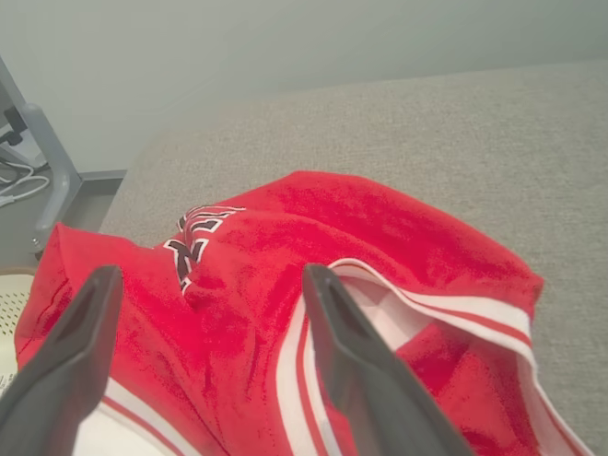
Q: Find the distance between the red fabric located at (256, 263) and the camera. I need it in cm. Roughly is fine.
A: about 20 centimetres
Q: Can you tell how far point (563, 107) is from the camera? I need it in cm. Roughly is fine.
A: about 35 centimetres
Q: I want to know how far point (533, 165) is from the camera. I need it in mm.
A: about 302 millimetres
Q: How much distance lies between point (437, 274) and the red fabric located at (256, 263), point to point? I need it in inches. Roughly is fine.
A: about 3 inches
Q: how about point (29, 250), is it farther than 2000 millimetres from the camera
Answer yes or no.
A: no
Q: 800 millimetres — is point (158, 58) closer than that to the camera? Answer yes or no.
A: yes
